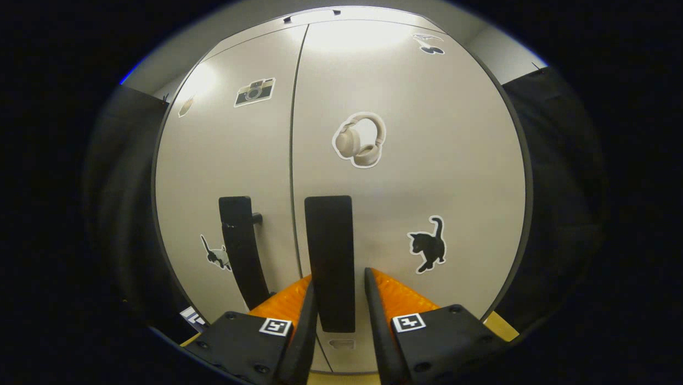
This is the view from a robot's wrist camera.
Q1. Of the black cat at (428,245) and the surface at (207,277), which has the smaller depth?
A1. The black cat at (428,245)

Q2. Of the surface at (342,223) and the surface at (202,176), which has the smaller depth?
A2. The surface at (342,223)

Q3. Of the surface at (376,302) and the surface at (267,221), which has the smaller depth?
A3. The surface at (376,302)

